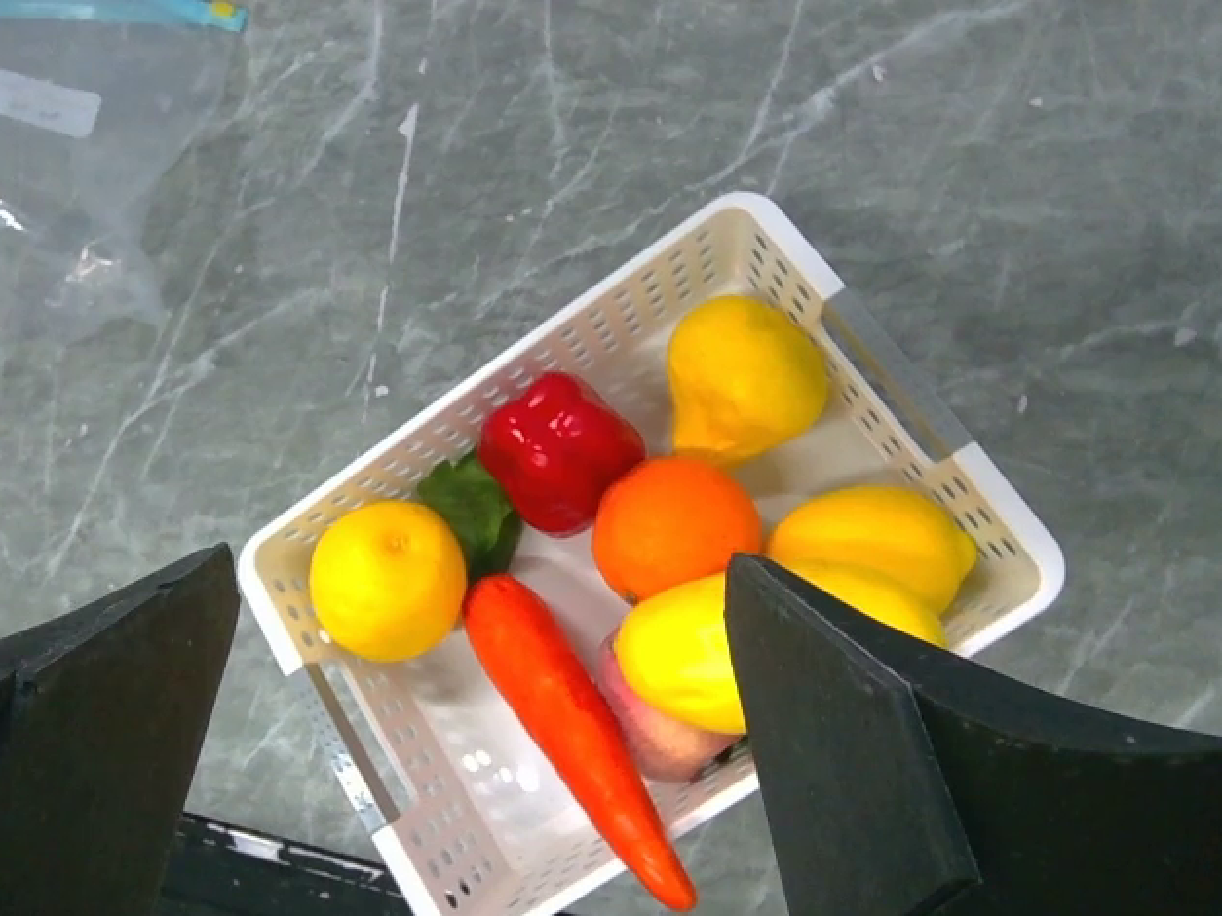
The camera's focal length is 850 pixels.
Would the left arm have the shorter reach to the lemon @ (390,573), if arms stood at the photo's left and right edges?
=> Yes.
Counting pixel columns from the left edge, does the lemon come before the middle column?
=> Yes.
